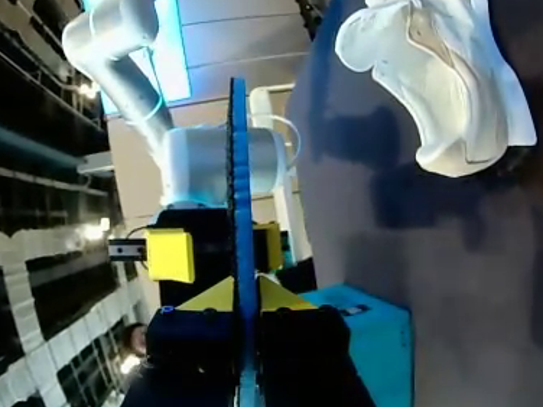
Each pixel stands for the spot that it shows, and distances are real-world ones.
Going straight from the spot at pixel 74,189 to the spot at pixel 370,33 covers 242.9 in.
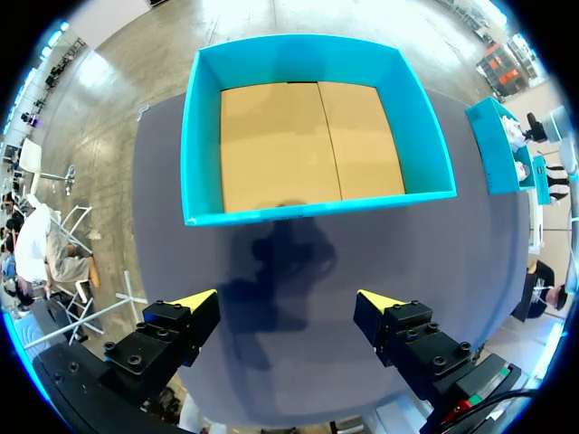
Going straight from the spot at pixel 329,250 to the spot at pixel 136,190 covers 17.3 in.
